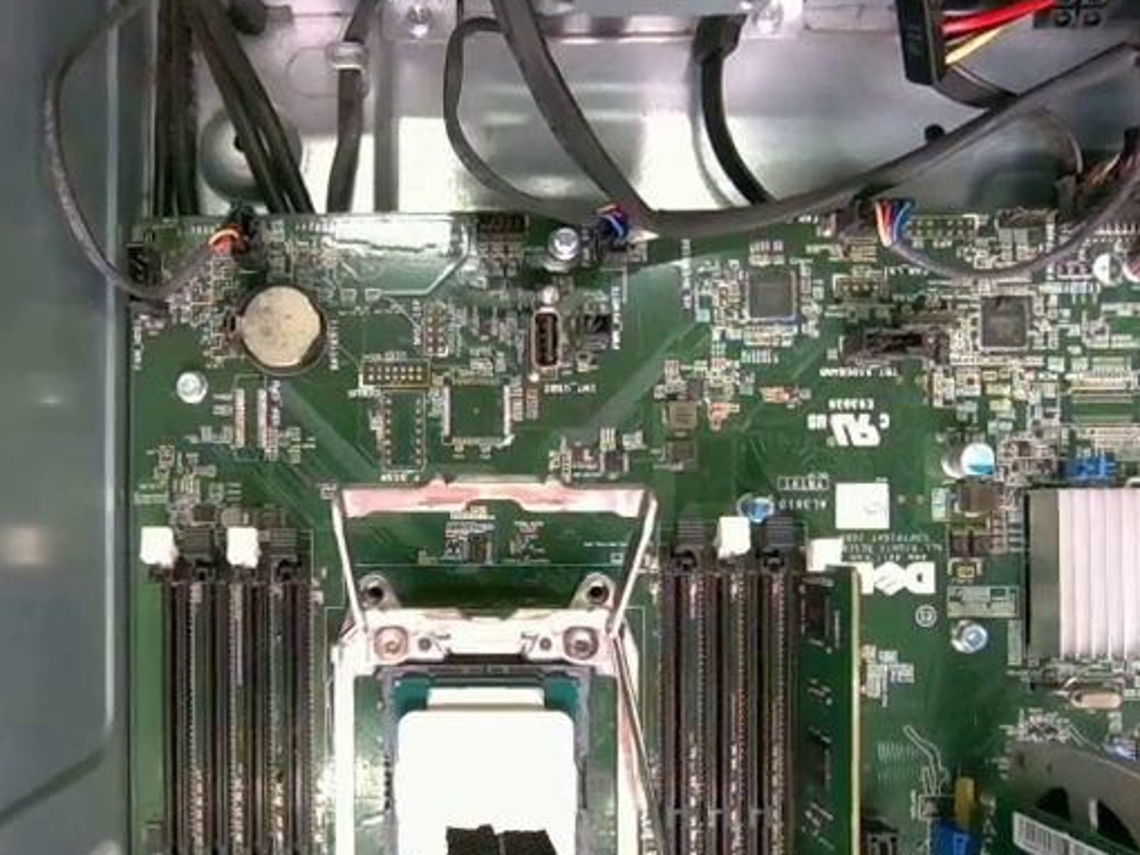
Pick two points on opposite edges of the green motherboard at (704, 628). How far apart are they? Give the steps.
Actual size ≈ 22.7 cm
Edges: (133, 628), (1073, 628)
Apparent size = 1073 - 133 = 940 px
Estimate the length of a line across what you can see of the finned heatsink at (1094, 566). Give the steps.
Actual size ≈ 4.1 cm
Edges: (1094, 489), (1094, 659)
Apparent size = 659 - 489 = 170 px
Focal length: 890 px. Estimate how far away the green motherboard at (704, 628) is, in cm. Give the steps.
Distance from the camera = focal length · actual size / apparent size = 890 · 22.7 / 940 = 21.5 cm
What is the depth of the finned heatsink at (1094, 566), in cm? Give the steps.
Distance from the camera = focal length · actual size / apparent size = 890 · 4.1 / 170 = 21.5 cm
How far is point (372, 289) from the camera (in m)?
0.224
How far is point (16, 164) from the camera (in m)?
0.175
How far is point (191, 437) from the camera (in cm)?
22.5
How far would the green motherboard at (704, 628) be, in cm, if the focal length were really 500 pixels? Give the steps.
Distance from the camera = focal length · actual size / apparent size = 500 · 22.7 / 940 = 12.1 cm
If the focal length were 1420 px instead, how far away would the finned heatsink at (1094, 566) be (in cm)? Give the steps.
Distance from the camera = focal length · actual size / apparent size = 1420 · 4.1 / 170 = 34.2 cm
